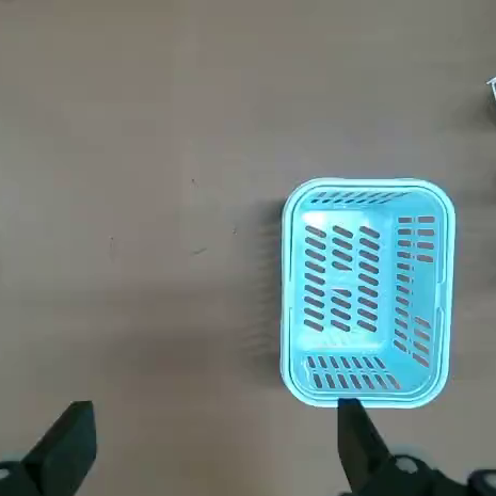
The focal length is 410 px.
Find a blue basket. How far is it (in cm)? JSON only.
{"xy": [366, 291], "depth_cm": 63.9}
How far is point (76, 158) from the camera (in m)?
0.635
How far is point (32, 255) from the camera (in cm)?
65.0
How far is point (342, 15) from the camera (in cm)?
60.8
